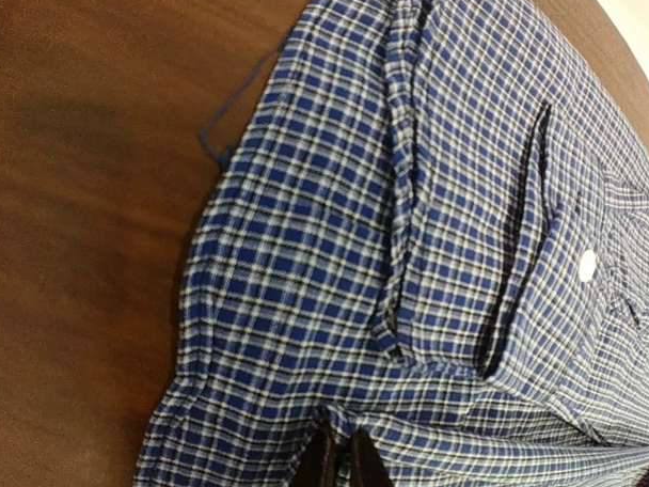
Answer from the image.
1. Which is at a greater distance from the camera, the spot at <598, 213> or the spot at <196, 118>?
the spot at <598, 213>
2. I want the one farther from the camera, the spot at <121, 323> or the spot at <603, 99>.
the spot at <603, 99>
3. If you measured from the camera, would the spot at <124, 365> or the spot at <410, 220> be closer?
the spot at <124, 365>
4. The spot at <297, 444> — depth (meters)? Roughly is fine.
0.09m
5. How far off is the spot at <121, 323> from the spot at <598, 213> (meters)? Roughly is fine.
0.19m
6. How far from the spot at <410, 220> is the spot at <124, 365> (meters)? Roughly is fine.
0.08m
